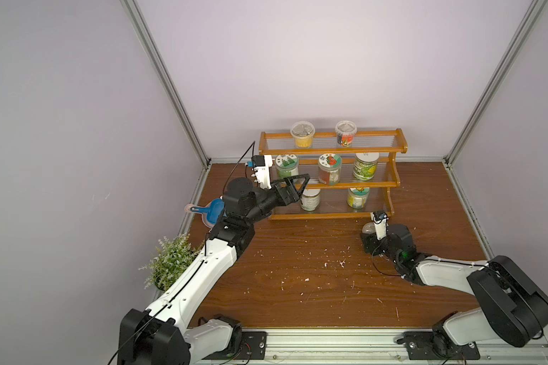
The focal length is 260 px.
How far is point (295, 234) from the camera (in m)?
0.988
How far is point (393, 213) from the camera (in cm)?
100.0
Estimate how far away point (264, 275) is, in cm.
88.7
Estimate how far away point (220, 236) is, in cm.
57.1
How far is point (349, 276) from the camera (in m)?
0.878
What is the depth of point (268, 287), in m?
0.863
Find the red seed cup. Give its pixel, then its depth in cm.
(345, 130), 84.1 cm
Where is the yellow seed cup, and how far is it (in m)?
(302, 131), 0.837 m
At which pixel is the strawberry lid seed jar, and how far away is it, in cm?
(330, 164), 88.8 cm
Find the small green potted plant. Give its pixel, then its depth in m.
(170, 252), 0.757 m
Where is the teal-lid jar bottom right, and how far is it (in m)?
(357, 198), 0.994 m
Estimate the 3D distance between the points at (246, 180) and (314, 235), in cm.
47.7
